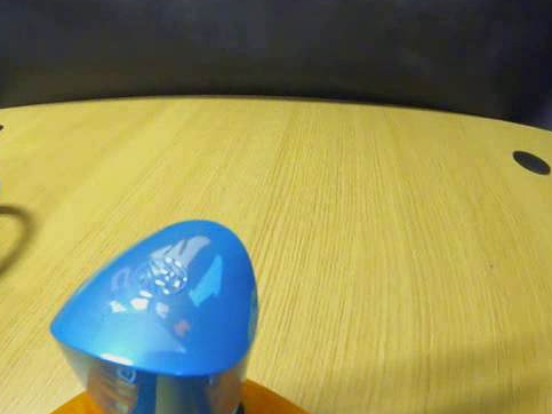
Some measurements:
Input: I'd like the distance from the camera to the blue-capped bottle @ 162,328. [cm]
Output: Roughly 5.9 cm.
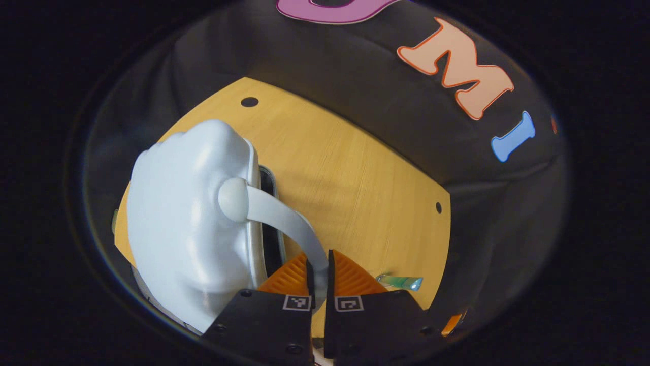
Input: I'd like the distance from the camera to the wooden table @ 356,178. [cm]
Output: Roughly 46.1 cm.
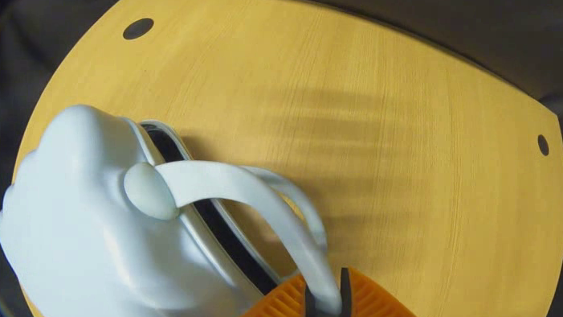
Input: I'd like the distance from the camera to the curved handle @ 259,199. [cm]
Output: Roughly 12.0 cm.
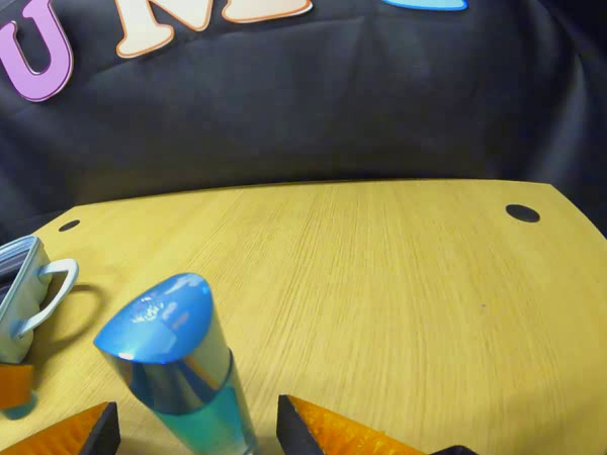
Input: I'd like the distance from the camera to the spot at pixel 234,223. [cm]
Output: Roughly 49.2 cm.
